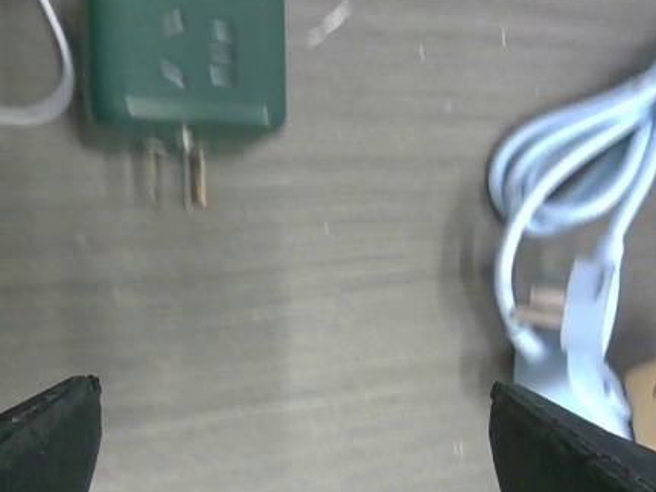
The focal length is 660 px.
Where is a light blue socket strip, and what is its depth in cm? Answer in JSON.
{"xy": [601, 139], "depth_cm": 28.1}
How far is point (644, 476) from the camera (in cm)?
8.8
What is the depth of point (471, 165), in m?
0.28
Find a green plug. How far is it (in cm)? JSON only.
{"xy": [184, 37], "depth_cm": 18.2}
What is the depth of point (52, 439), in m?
0.12
